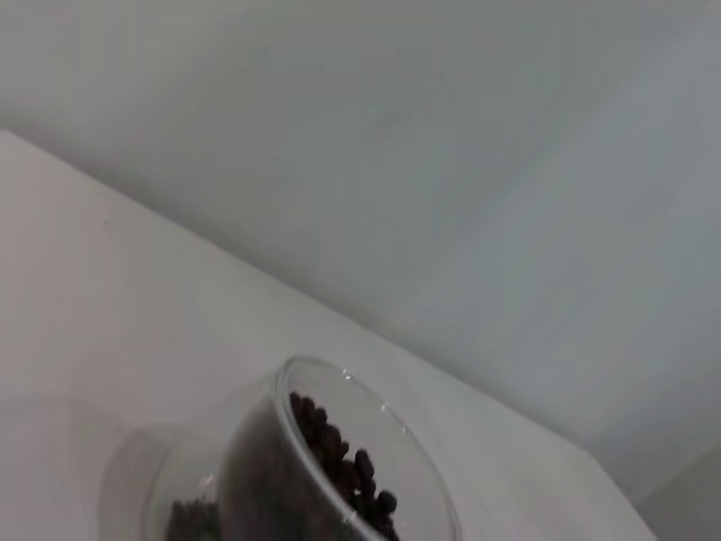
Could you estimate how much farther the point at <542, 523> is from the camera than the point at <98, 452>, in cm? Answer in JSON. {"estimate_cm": 31}
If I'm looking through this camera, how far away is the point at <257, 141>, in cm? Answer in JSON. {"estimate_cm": 45}
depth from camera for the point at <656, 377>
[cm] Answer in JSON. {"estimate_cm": 88}
